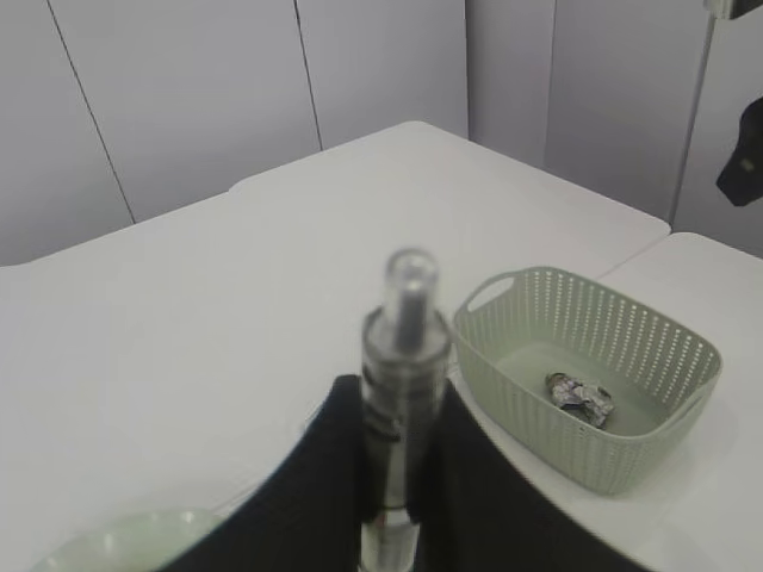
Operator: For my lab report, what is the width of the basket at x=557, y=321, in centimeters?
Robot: 17.1 cm
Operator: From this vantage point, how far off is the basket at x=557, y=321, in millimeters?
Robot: 620 mm
